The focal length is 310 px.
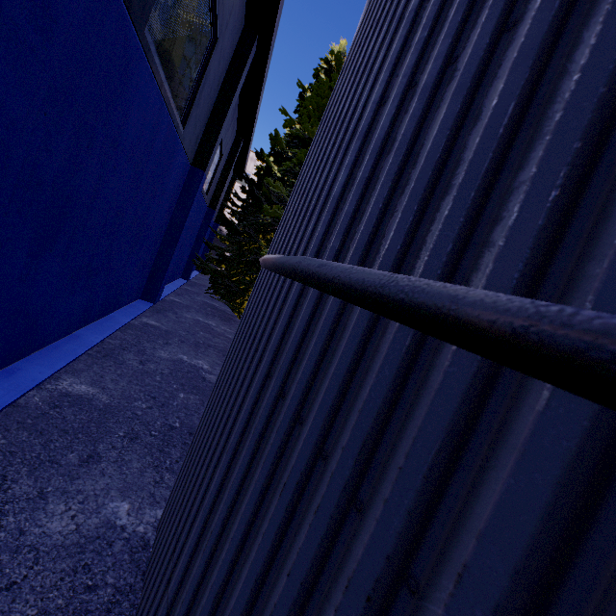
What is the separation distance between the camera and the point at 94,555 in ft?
8.36

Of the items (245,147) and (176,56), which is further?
(245,147)

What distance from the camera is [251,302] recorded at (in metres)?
2.64

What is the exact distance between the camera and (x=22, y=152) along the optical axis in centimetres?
312

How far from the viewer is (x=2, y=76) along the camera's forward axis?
2.00 meters

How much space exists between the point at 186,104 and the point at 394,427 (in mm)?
9771

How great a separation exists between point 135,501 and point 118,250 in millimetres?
5615

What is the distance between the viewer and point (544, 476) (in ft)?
1.51

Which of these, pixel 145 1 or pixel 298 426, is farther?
pixel 145 1

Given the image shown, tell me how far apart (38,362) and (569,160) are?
6385mm

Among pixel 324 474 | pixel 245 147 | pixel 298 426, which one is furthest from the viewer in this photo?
pixel 245 147

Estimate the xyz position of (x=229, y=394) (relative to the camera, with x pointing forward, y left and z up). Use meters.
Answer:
(2.04, 0.52, -0.57)

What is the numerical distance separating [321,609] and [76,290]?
655cm

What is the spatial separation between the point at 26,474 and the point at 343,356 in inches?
148

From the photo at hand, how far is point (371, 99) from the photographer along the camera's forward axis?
1.45 metres

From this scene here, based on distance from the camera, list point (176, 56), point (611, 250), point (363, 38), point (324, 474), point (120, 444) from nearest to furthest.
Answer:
point (611, 250) < point (324, 474) < point (363, 38) < point (120, 444) < point (176, 56)

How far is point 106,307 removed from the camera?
767 centimetres

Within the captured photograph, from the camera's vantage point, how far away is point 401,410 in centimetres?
72

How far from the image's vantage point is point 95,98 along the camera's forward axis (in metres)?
3.96

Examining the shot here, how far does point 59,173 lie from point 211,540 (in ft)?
14.8

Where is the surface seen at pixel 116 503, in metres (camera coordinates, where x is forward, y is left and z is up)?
(3.07, 1.91, -1.96)

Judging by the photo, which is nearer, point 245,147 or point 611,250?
point 611,250

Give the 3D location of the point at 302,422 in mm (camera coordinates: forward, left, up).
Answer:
(1056, 18, -391)
